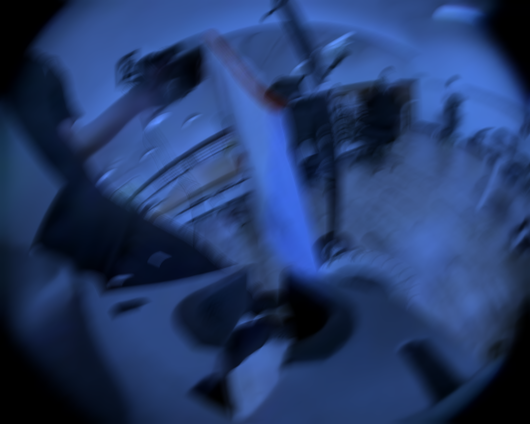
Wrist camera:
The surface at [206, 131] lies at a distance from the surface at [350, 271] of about 7.23 m.
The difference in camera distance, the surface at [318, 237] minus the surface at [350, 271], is 0.47 m.
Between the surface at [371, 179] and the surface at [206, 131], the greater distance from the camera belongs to the surface at [206, 131].
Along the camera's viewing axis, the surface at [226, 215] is 1.38 m out.
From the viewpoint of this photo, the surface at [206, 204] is 1.96 m away.
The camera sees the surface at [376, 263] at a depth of 0.40 m.
